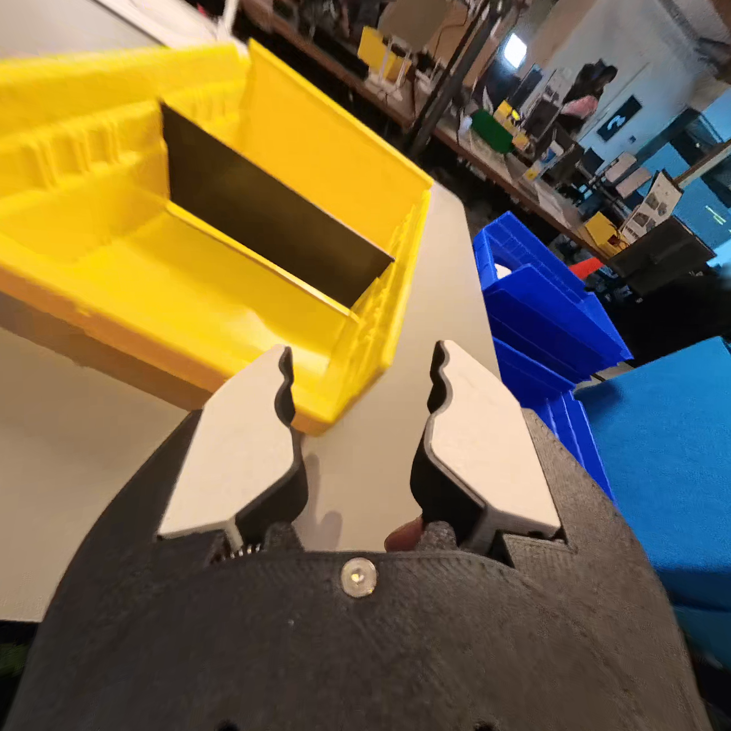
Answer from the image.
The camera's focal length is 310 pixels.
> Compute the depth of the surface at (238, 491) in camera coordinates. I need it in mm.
Around 67 millimeters.
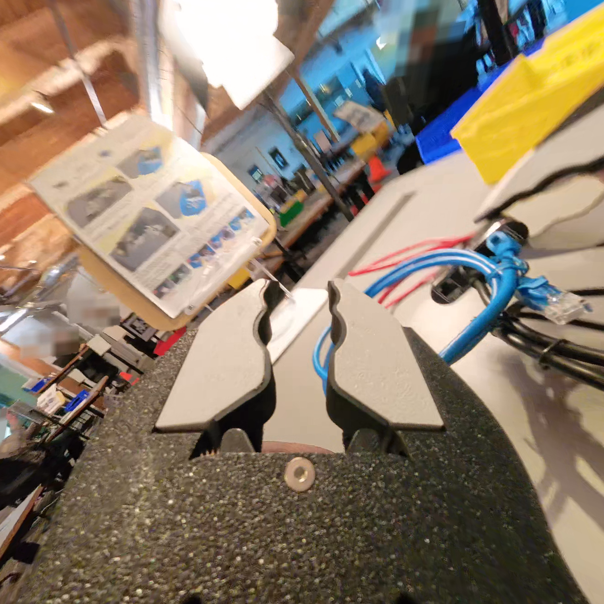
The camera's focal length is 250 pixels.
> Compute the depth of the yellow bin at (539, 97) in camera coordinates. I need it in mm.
Around 290 millimeters.
